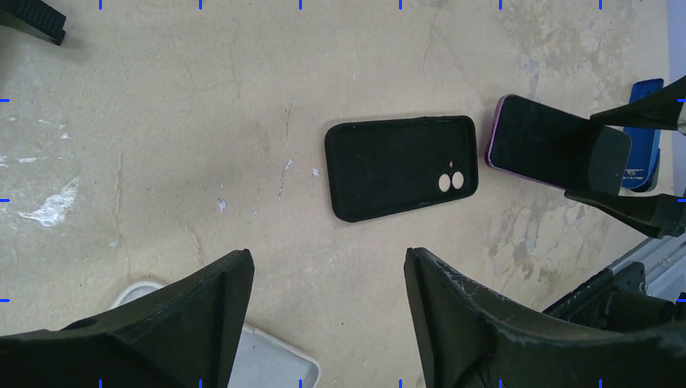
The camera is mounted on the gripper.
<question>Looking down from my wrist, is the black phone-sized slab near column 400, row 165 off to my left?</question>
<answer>no</answer>
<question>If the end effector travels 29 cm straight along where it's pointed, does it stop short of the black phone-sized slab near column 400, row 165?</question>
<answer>no</answer>
